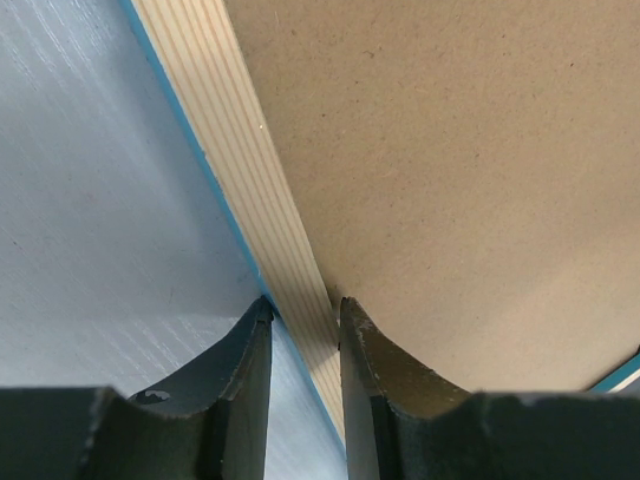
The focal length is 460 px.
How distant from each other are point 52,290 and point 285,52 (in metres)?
0.080

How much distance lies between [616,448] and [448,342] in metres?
0.176

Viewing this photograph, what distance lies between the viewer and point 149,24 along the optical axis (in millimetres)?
83

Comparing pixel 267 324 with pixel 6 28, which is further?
pixel 267 324

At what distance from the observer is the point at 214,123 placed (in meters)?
0.099

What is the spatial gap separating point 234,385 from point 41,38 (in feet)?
0.238

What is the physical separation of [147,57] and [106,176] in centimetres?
2.8

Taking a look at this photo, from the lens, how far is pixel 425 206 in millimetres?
148

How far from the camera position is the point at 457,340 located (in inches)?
8.02

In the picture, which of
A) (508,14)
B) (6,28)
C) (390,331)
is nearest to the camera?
(6,28)

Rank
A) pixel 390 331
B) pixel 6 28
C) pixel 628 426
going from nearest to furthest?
pixel 628 426, pixel 6 28, pixel 390 331

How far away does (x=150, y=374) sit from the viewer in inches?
5.56

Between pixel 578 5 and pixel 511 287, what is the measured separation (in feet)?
0.367

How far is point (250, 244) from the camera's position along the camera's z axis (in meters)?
0.119

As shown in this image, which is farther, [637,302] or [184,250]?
[637,302]

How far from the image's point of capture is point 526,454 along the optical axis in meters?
0.031

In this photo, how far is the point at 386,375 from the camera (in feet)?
0.275

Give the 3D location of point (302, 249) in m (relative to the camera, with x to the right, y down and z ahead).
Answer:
(-0.005, 0.003, 0.128)

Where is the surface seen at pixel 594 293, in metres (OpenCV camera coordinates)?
(0.149, 0.029, 0.251)

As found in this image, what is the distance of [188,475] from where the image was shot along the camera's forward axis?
0.176 feet

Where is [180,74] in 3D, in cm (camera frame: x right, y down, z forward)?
(-2.7, -3.2, 9.1)

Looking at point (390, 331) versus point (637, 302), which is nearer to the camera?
point (390, 331)
